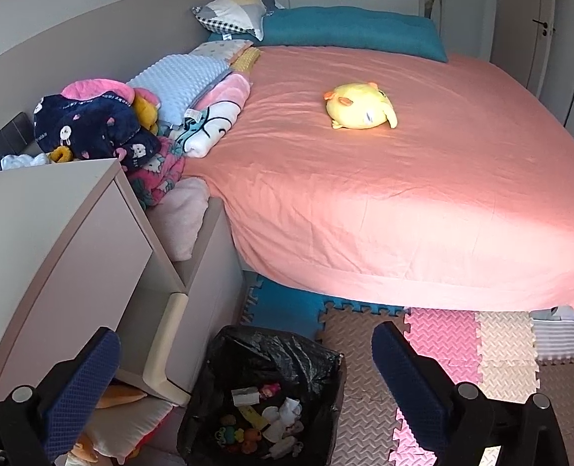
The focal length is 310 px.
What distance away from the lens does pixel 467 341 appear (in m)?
0.872

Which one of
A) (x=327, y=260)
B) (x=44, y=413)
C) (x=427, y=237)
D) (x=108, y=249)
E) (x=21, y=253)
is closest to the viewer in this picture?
(x=44, y=413)

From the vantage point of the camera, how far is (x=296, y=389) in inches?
29.07

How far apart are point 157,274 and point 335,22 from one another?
1.657 meters

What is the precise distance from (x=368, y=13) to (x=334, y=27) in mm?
281

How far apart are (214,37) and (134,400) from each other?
1.848 metres

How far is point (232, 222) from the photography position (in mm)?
802

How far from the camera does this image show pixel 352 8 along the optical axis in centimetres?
147.6

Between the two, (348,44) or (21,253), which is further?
(348,44)

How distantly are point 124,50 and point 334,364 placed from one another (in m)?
1.254

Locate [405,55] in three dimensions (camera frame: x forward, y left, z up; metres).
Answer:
(1.424, -0.701, 0.992)

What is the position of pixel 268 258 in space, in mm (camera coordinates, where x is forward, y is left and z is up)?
(874, 54, -73)

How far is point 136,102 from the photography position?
0.614m

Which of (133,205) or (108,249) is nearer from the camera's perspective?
(108,249)

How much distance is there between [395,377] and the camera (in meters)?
0.091

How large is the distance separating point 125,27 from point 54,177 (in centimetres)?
92.8

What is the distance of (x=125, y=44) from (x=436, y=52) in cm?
160.4

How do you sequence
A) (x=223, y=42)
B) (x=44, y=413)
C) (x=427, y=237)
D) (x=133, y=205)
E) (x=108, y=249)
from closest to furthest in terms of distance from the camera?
(x=44, y=413) → (x=108, y=249) → (x=133, y=205) → (x=427, y=237) → (x=223, y=42)

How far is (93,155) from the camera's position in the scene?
1.698 ft

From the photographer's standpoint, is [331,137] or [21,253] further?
[331,137]

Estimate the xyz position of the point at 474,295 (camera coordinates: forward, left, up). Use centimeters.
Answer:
(83.2, -60.9, -19.1)

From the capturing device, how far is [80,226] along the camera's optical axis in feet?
0.956

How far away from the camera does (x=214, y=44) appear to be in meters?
1.362
